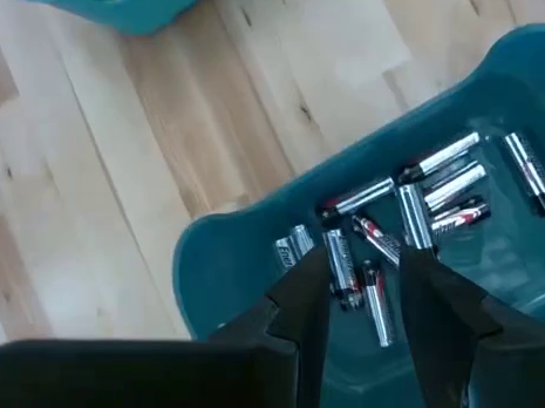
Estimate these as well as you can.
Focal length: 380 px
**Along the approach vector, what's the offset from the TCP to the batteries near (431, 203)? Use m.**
0.105

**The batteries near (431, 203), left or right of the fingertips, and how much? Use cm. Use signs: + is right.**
4.8

